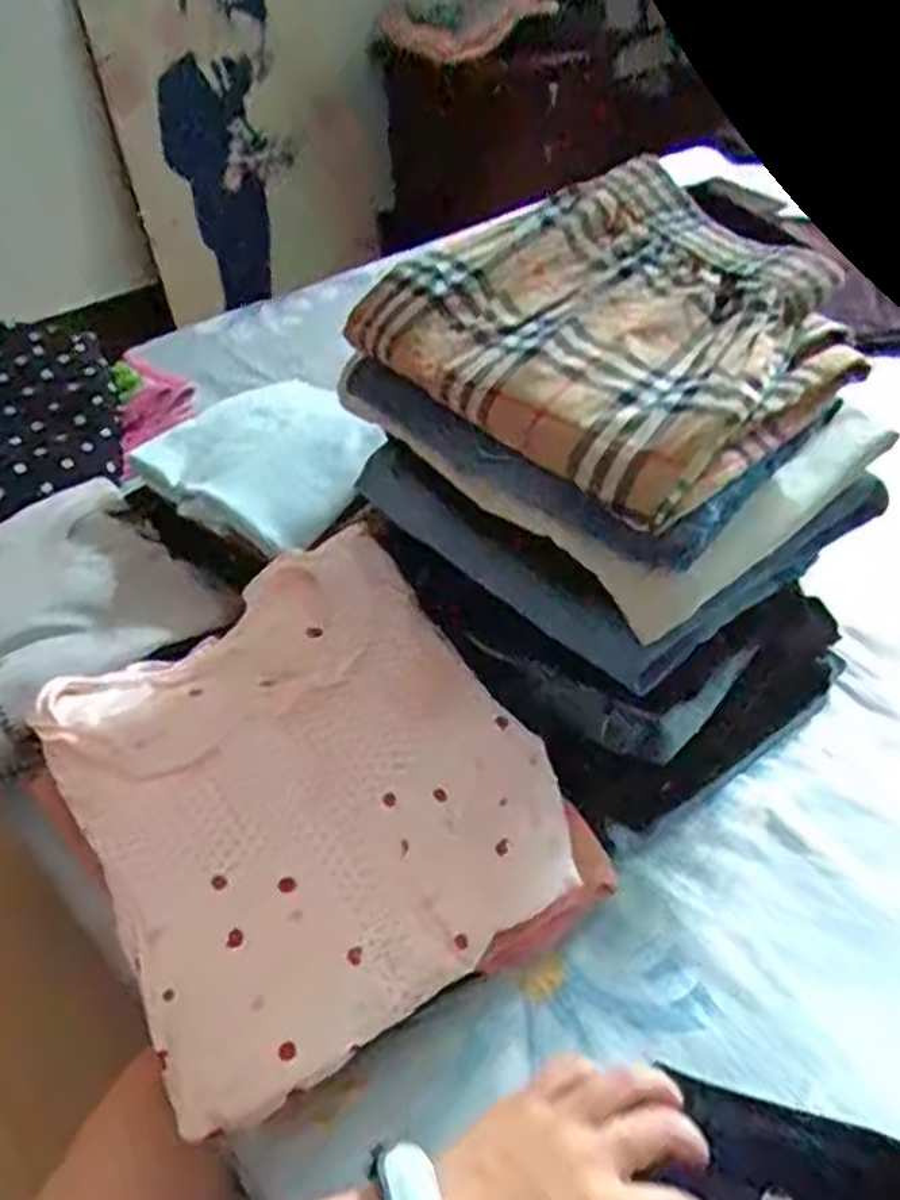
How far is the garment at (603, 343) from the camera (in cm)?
51.7
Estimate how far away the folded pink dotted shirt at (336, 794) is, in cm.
55.4
